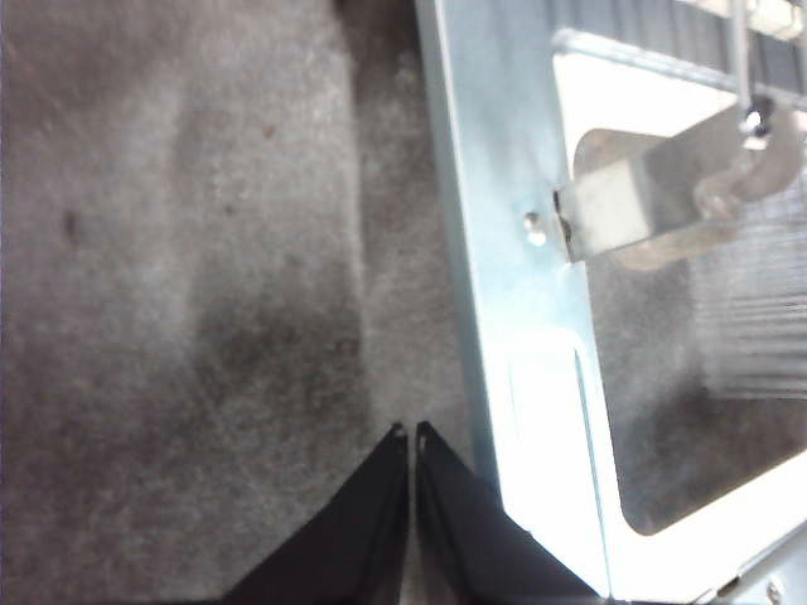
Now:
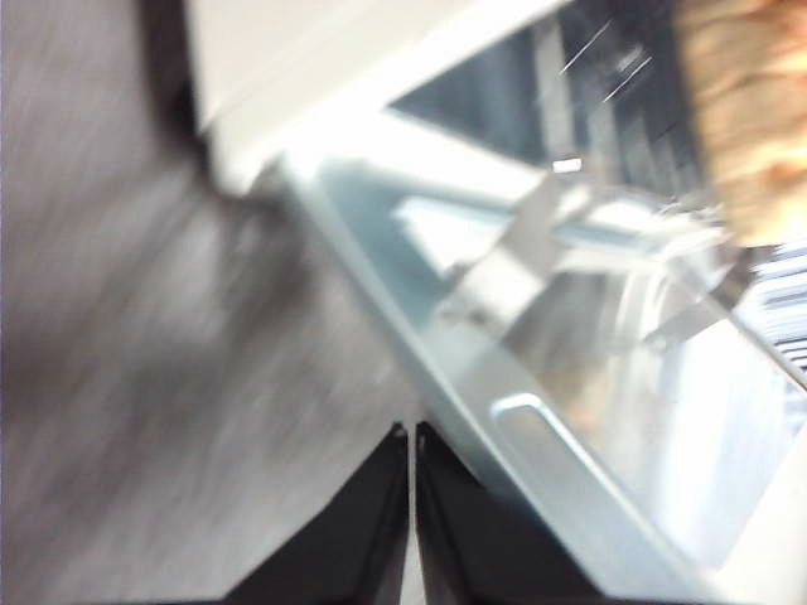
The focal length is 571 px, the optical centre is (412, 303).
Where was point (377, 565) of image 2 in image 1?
on the gripper
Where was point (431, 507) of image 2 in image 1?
on the gripper
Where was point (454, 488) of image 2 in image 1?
on the gripper
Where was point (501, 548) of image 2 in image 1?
on the gripper
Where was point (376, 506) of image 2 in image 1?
on the gripper
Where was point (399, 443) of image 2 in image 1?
on the gripper
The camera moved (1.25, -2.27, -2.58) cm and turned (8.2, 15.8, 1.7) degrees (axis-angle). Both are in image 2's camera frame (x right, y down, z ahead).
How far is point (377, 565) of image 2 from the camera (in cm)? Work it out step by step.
Match in image 1: it moves with the camera, so can't triangulate
Depth by eye ~ 7.5 cm
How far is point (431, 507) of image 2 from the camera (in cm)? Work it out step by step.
Match in image 1: it moves with the camera, so can't triangulate
Depth by eye ~ 8.8 cm
